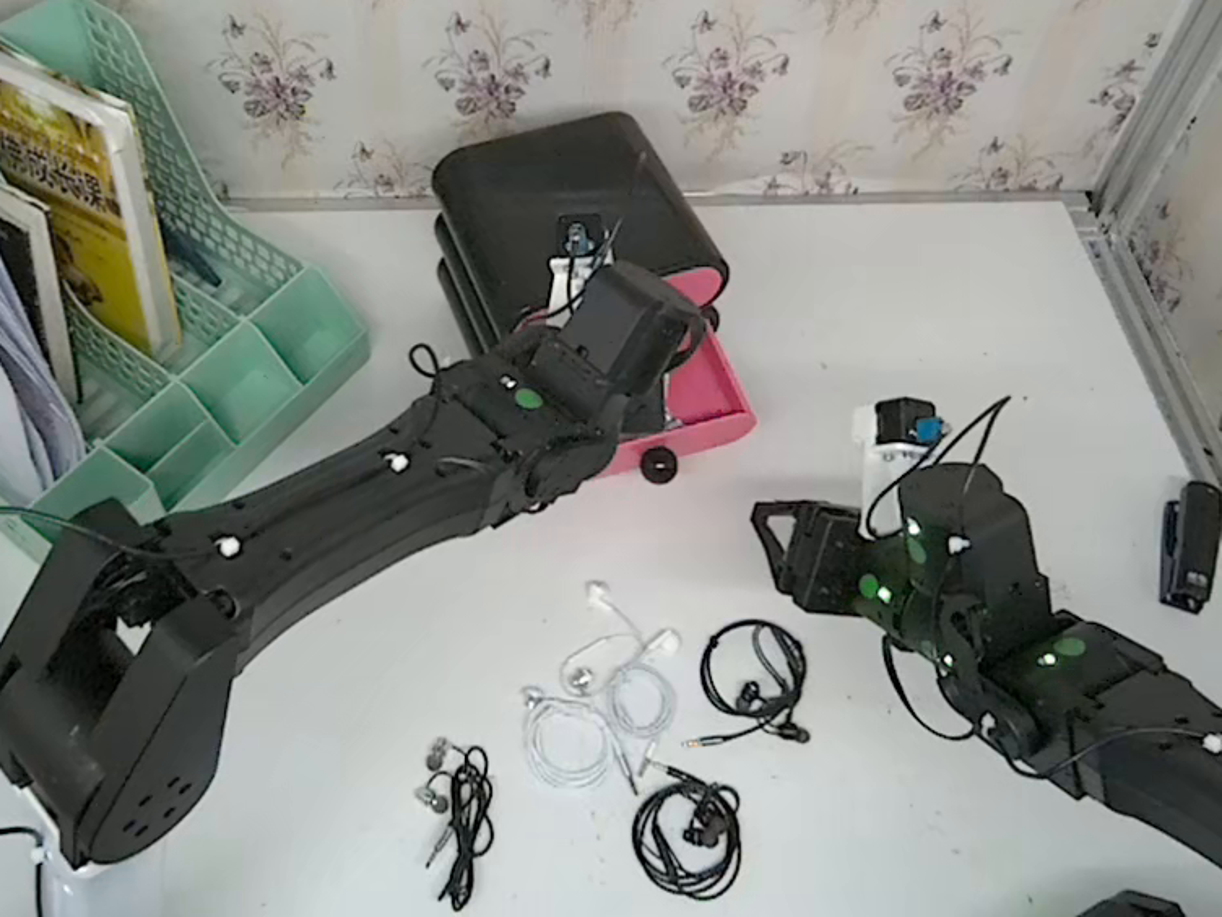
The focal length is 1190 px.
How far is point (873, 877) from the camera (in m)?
0.820
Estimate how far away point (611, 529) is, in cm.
94.3
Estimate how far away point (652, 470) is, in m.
0.932
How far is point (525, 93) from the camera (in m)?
1.180
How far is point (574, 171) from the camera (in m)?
1.023
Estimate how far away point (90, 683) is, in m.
0.504
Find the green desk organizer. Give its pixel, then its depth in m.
(2, 238), 0.929 m
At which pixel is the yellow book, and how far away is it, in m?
(78, 150), 0.928 m
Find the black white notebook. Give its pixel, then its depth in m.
(28, 230), 0.924 m
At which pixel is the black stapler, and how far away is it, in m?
(1190, 524), 0.956 m
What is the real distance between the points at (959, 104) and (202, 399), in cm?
78.8
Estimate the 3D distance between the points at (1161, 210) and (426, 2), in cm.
77.1
